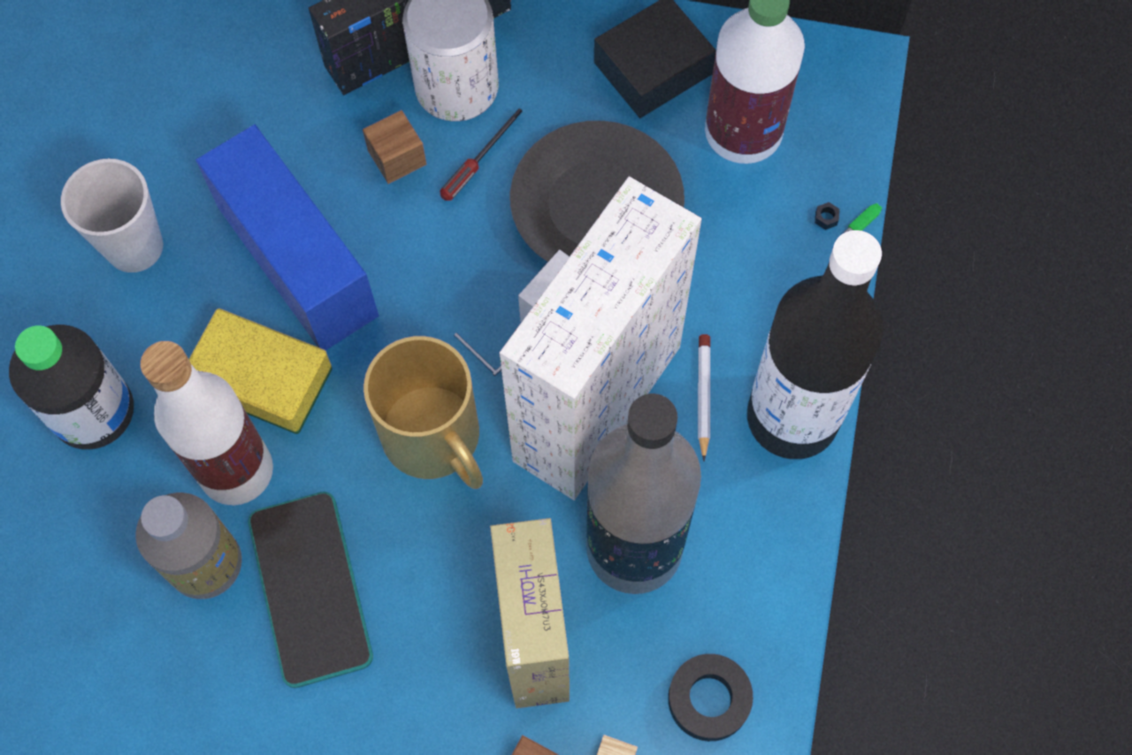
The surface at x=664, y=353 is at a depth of 1.2 m.
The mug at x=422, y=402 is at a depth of 1.2 m.
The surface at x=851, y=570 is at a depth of 1.9 m.
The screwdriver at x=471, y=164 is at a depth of 1.3 m.
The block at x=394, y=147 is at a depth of 1.3 m.
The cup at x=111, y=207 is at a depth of 1.3 m.
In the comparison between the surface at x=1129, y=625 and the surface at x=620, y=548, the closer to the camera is the surface at x=620, y=548.
